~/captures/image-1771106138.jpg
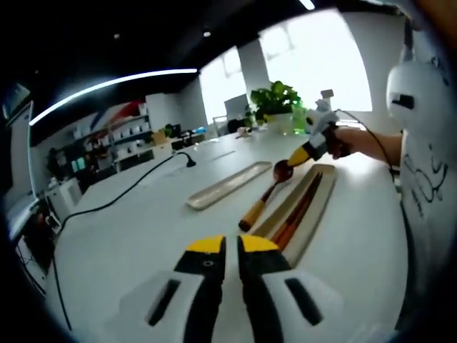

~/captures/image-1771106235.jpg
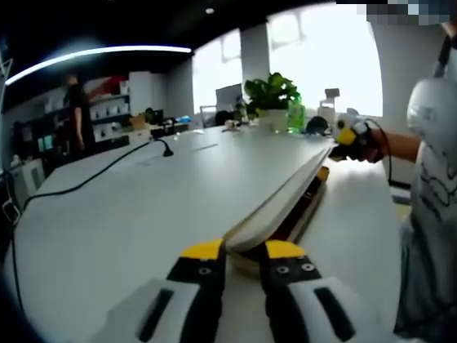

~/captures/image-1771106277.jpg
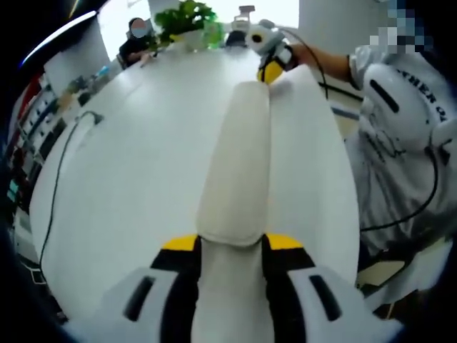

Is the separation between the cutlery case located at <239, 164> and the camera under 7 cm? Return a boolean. false
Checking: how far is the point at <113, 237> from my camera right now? approximately 12.8 cm
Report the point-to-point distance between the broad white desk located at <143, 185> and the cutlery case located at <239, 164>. approximately 12.6 cm
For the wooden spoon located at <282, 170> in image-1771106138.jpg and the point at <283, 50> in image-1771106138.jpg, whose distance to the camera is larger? the point at <283, 50> in image-1771106138.jpg
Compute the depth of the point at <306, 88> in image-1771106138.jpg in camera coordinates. approximately 204.5 cm
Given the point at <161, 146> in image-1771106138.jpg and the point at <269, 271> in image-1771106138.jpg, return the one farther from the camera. the point at <161, 146> in image-1771106138.jpg
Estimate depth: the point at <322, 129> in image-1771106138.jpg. approximately 28.5 cm
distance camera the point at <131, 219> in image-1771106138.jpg approximately 23.8 cm
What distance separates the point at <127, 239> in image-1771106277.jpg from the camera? approximately 12.8 cm
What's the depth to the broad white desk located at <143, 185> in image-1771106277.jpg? approximately 16.6 cm
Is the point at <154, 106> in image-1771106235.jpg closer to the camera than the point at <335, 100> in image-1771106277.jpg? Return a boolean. false
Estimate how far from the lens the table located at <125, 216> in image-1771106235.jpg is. approximately 21.1 cm
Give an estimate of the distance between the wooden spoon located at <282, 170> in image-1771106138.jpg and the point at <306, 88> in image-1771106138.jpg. approximately 251.6 cm
